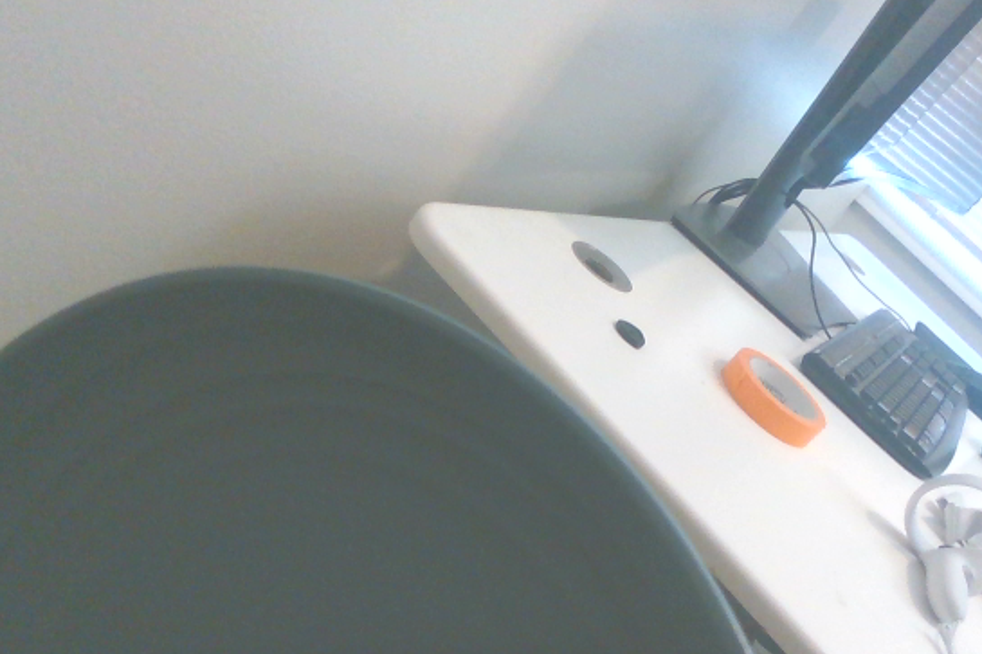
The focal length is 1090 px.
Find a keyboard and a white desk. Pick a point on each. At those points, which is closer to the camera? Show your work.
Keyboard: pixel (898, 386), depth ≈ 127.1 cm
White desk: pixel (759, 456), depth ≈ 90.3 cm
Depths: 90.3 < 127.1
Closer to the camera: white desk
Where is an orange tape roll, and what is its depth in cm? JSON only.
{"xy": [777, 393], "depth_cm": 102.3}
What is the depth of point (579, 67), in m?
1.05
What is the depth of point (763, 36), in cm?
131.3
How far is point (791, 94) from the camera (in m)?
1.53
